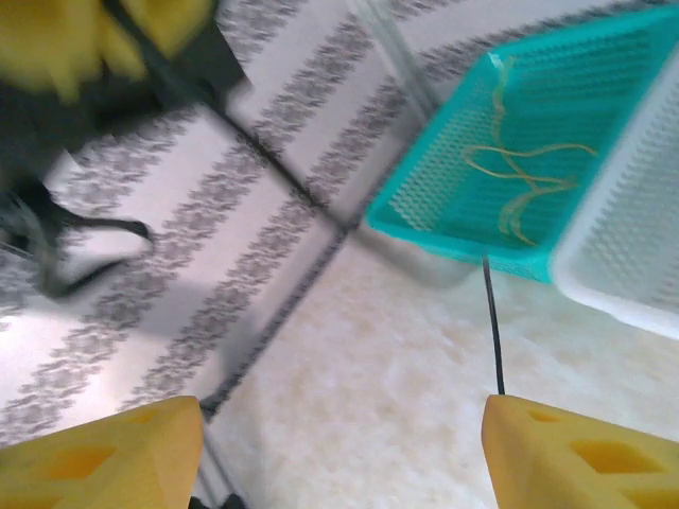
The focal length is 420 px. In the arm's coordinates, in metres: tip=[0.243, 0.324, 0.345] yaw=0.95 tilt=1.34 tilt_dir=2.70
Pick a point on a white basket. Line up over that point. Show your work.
White basket: pixel (616, 255)
Where the gripper would land: below the picture
Error right in the picture ≈ 0.108 m
Error up in the picture ≈ 0.231 m
Picture right, in the arm's axes = (cos(yaw), sin(yaw)) = (cos(0.95), sin(0.95)) = (0.582, 0.813)
Picture up, in the arm's axes = (-sin(yaw), cos(yaw)) = (-0.813, 0.582)
Move = error right × picture right + error up × picture up = 0.108 × (0.582, 0.813) + 0.231 × (-0.813, 0.582) = (-0.125, 0.222) m
New position = tip + move = (0.243, 0.324) + (-0.125, 0.222) = (0.118, 0.546) m
Distance to move = √((-0.125)² + 0.222²) = 0.255 m
Lined up already (within 0.02 m)? 0.255 ≥ 0.02, so no
